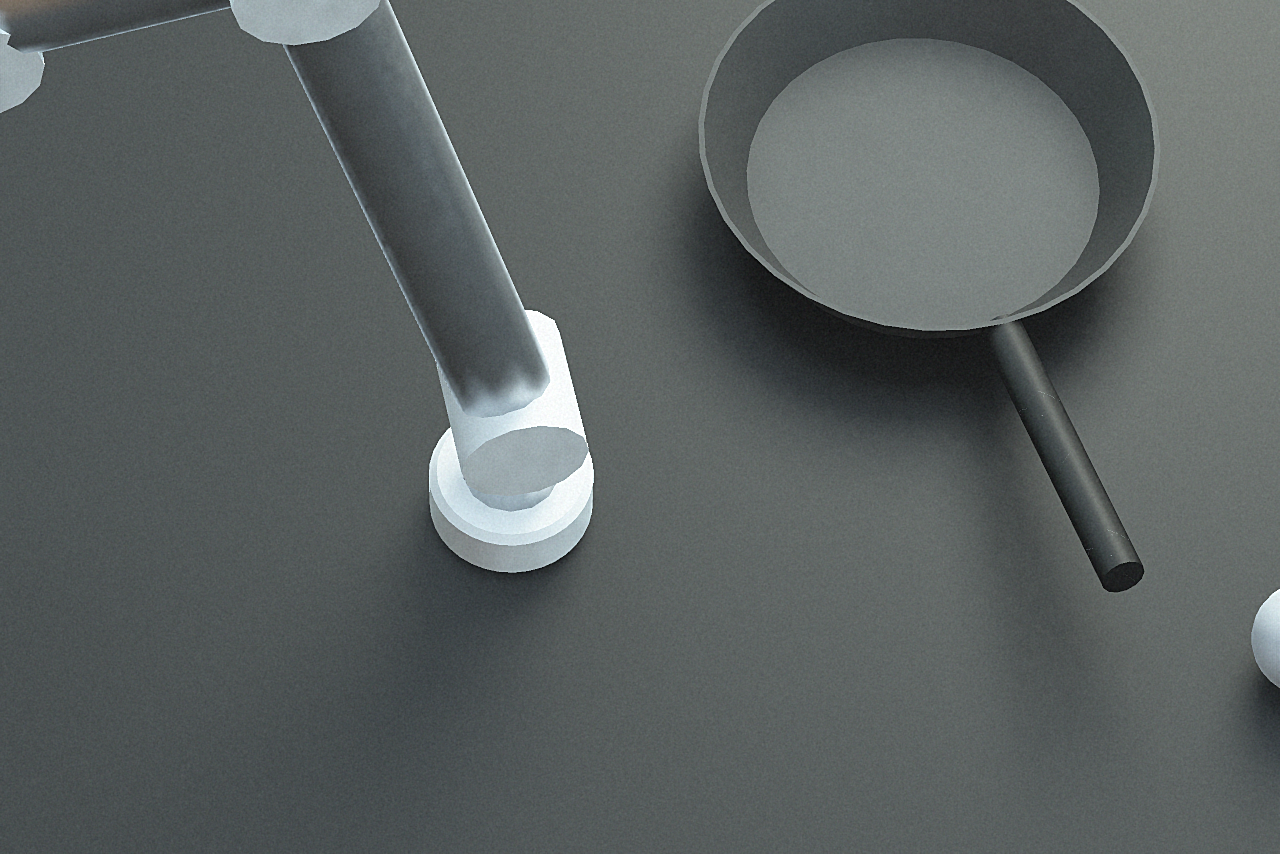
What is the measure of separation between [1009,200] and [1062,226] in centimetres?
3.1

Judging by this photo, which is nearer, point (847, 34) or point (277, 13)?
point (277, 13)

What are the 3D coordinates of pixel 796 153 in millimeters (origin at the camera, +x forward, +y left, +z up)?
(2357, -83, 144)

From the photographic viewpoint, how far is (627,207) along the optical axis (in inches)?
92.20

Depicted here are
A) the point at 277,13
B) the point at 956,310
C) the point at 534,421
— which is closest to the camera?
the point at 277,13

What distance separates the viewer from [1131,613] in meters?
2.22

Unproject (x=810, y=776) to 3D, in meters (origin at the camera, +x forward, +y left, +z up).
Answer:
(2.171, -0.083, -0.170)

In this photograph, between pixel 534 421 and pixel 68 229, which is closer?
pixel 534 421

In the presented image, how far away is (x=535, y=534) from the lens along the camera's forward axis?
219.9 centimetres

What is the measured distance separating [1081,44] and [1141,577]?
1.120 feet

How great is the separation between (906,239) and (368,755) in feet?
1.33

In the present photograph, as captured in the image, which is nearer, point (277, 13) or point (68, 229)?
point (277, 13)

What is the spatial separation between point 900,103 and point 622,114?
148 mm

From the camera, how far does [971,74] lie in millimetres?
2387

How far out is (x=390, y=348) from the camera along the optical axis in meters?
2.29

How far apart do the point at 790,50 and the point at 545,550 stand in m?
0.33

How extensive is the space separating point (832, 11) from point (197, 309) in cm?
37.6

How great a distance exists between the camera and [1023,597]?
222.6cm

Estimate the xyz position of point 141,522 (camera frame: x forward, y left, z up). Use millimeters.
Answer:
(2236, 250, -48)

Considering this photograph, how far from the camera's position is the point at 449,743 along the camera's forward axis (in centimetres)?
217.5

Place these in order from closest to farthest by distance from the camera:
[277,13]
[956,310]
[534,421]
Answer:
[277,13] < [534,421] < [956,310]

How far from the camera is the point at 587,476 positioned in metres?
2.22

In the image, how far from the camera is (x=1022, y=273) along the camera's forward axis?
232.1 centimetres
